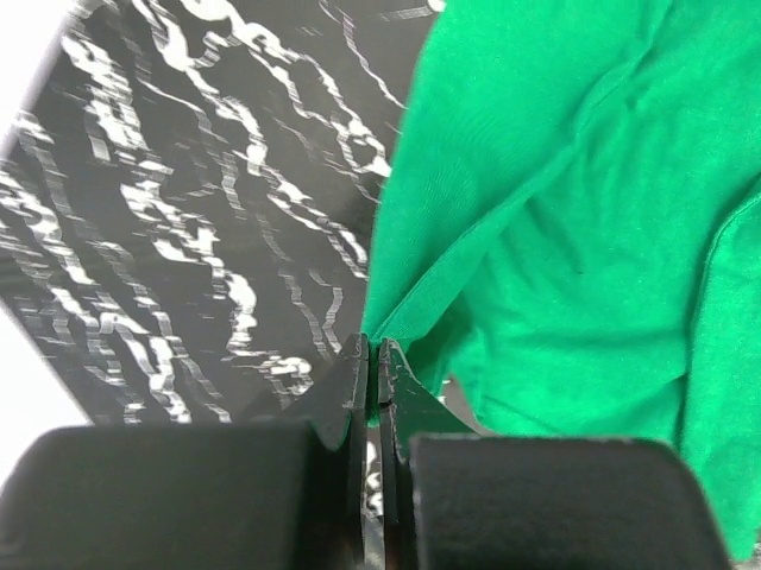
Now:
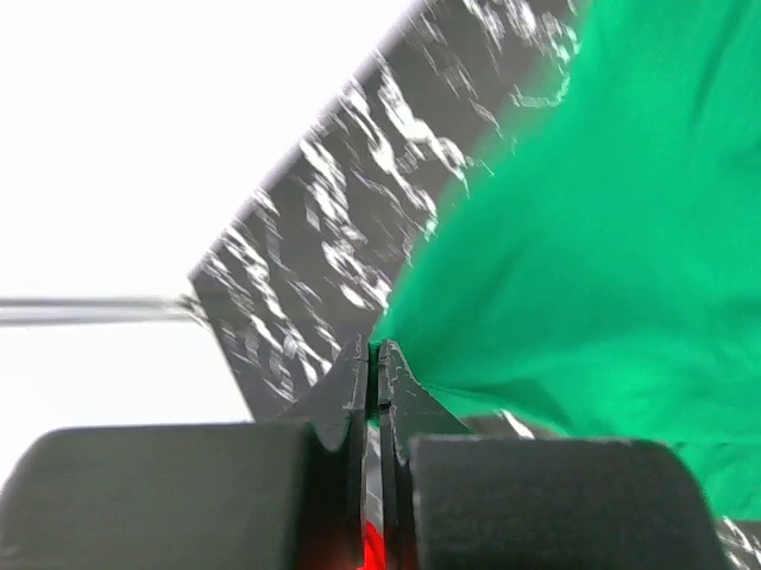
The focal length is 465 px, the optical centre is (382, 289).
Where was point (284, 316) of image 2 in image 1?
[93, 284]
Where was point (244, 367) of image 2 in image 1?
[60, 352]
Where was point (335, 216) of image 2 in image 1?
[129, 144]
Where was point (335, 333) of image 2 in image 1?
[159, 300]
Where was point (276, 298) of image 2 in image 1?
[78, 262]
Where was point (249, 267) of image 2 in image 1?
[34, 224]
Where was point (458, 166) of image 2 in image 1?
[275, 59]
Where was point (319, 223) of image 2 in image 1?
[110, 156]
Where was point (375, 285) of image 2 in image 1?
[195, 235]
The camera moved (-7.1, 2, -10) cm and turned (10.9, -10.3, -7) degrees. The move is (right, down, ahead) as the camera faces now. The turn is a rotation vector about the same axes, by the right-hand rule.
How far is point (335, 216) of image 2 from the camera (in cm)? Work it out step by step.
Match in image 1: (129, 144)
Lens distortion: small
Without the rotation = (129, 144) rotated by (-10.9, 10.3, 7) degrees = (248, 222)
Parallax in x = 248 - 335 = -87 px
Pixels from centre = 248 - 382 = -134 px
Depth = (focal length * move right - pixels from centre * move ahead) / parallax = (465 * (-7.1) - (-134) * (-10)) / (-87) = (-3301.5 - 1340) / (-87) = -4641.5 / (-87) = 53.4 cm
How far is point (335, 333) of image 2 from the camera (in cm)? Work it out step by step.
Match in image 1: (159, 300)
Lens distortion: small
Without the rotation = (159, 300) rotated by (-10.9, 10.3, 7) degrees = (247, 365)
Parallax in x = 247 - 335 = -88 px
Pixels from centre = 247 - 382 = -135 px
Depth = (focal length * move right - pixels from centre * move ahead) / parallax = (465 * (-7.1) - (-135) * (-10)) / (-88) = (-3301.5 - 1350) / (-88) = -4651.5 / (-88) = 52.9 cm
